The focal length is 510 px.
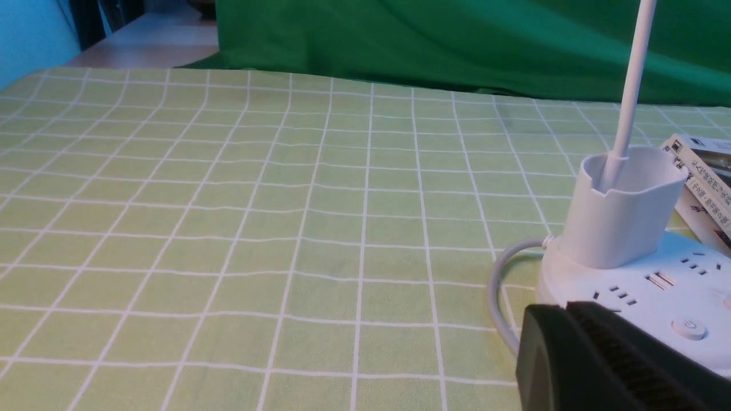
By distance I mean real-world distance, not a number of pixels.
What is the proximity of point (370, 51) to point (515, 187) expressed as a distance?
27.5 centimetres

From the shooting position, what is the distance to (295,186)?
44.9cm

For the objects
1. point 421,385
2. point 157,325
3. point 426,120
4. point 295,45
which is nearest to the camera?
point 421,385

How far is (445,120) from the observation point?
56.9cm

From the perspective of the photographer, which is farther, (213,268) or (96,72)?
(96,72)

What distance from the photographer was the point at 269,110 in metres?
0.581

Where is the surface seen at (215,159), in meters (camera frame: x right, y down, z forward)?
(-0.143, -0.049, 0.485)

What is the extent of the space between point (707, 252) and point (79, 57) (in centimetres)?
76.4

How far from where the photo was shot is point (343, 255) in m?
0.371

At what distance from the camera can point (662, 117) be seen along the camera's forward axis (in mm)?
584

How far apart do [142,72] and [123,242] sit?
1.180 ft

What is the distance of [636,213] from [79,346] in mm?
327

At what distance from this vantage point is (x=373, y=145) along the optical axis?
1.690ft

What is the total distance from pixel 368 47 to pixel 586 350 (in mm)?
575

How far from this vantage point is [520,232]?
1.307 ft

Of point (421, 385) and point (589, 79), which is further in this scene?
point (589, 79)

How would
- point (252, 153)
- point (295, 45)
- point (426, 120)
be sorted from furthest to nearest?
1. point (295, 45)
2. point (426, 120)
3. point (252, 153)

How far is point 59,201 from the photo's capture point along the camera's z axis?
42.1cm

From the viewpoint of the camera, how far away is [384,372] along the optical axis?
11.25 inches

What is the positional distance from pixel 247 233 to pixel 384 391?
172 mm

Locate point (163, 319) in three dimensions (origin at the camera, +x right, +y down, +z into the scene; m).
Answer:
(-0.125, 0.066, 0.317)

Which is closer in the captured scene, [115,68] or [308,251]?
[308,251]

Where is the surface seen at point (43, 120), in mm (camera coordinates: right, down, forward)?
(-343, -97, 549)
